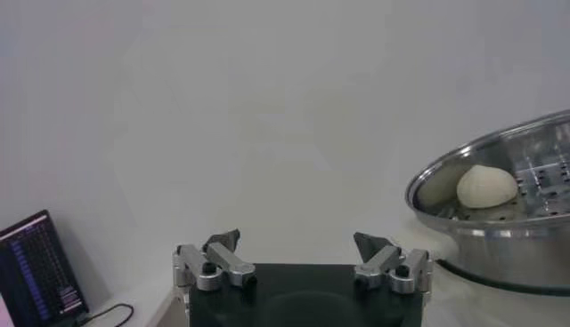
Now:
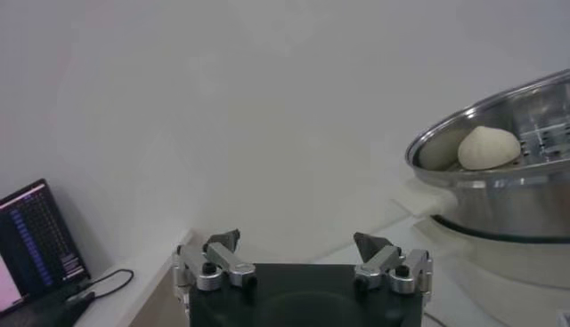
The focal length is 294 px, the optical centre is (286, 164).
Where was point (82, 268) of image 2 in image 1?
[80, 302]
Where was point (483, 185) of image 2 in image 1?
[482, 234]
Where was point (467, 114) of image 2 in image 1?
[463, 152]
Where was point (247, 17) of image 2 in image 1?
[250, 54]
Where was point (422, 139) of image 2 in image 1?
[420, 177]
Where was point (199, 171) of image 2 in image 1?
[201, 203]
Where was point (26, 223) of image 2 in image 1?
[26, 255]
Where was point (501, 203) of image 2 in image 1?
[501, 253]
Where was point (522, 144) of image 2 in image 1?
[519, 182]
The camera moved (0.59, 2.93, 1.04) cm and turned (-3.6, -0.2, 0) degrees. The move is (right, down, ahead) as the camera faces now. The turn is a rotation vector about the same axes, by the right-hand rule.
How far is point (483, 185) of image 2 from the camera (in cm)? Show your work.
In image 1: (482, 234)
Lens distortion: small
Corrected for the turn = (482, 234) rotated by (3.6, 0.2, 0) degrees = (481, 215)
Parallax in y = 215 − 185 = 30 px
Pixels from centre = 215 − 164 = 51 px
Depth = (focal length × move down − pixels from centre × move ahead) / parallax = (294 × 2.93 − 51 × 1.04) / 30 = (861.42 − 53.04) / 30 = 808.38 / 30 = 26.9 cm
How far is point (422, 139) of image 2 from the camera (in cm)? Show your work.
In image 1: (420, 177)
Lens distortion: small
Corrected for the turn = (420, 177) rotated by (3.6, 0.2, 0) degrees = (421, 159)
Parallax in y = 159 − 139 = 20 px
Pixels from centre = 159 − 164 = -5 px
Depth = (focal length × move down − pixels from centre × move ahead) / parallax = (294 × 2.93 − (-5) × 1.04) / 20 = (861.42 − (-5.2)) / 20 = 866.62 / 20 = 43.3 cm
